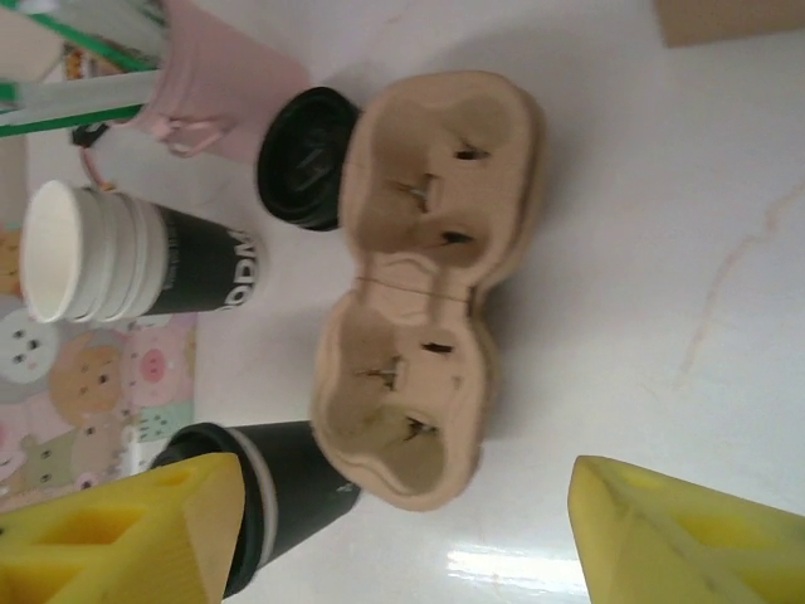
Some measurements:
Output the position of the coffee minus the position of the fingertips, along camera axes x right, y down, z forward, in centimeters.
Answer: (-6.6, 6.1, 15.3)
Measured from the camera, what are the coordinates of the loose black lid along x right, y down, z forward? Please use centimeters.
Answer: (-6.5, -9.9, 34.1)
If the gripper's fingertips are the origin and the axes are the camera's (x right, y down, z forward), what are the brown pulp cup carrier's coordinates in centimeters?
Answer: (1.2, -3.9, 14.3)
